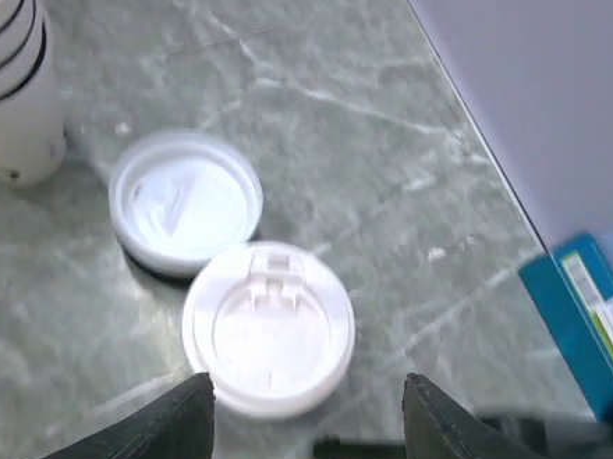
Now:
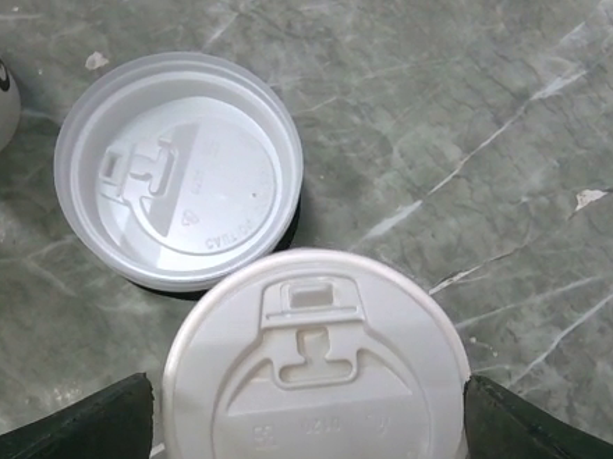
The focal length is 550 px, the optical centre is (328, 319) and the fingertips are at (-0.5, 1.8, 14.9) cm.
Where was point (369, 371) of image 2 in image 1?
[303, 307]
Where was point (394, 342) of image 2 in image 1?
[317, 294]
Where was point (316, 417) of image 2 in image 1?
[271, 326]
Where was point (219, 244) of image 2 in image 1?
[205, 245]
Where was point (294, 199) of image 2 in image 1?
[256, 224]
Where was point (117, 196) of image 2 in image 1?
[141, 209]
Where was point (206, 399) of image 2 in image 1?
[213, 307]
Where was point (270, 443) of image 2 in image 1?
[244, 336]
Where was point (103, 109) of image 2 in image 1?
[139, 157]
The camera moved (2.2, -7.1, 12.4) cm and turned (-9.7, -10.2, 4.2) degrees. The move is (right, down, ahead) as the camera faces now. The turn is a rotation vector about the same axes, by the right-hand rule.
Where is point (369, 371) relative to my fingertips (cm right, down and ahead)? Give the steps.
In image 1: (303, 307)
Lens distortion: small
With the camera's turn undone = (303, 307) rotated by (9.7, 10.2, -4.2) degrees = (398, 210)
Disparity in y = 210 − 371 = -161 px
Pixels from centre = 210 − 319 = -109 px
Depth = (focal length × move down − pixels from centre × move ahead) / disparity = (550 × (-7.1) − (-109) × 12.4) / (-161) = (-3905 − (-1351.6)) / (-161) = -2553.4 / (-161) = 15.9 cm
Right of the camera = (x − centre x) × depth / focal length = (369 − 328) × 15.9 / 550 = 1.2 cm
Down from the camera = (y − centre y) × depth / focal length = (371 − 319) × 15.9 / 550 = 1.5 cm
Offset = (right, down, depth) − fingertips = (1.2, 1.5, 15.9) − (-0.5, 1.8, 14.9) = (1.7, -0.3, 1.0) cm
Between the fingers? maybe
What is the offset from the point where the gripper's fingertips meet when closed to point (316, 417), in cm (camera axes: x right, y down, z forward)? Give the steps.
In image 1: (271, 326)
Lens distortion: small
With the camera's turn undone = (271, 326) rotated by (9.7, 10.2, -4.2) degrees = (366, 233)
Disparity in y = 233 − 417 = -184 px
Pixels from centre = 233 − 319 = -86 px
Depth = (focal length × move down − pixels from centre × move ahead) / disparity = (550 × (-7.1) − (-86) × 12.4) / (-184) = (-3905 − (-1066.4)) / (-184) = -2838.6 / (-184) = 15.4 cm
Right of the camera = (x − centre x) × depth / focal length = (316 − 328) × 15.4 / 550 = -0.3 cm
Down from the camera = (y − centre y) × depth / focal length = (417 − 319) × 15.4 / 550 = 2.7 cm
Offset = (right, down, depth) − fingertips = (-0.3, 2.7, 15.4) − (-0.5, 1.8, 14.9) = (0.2, 0.9, 0.5) cm
Between the fingers? yes
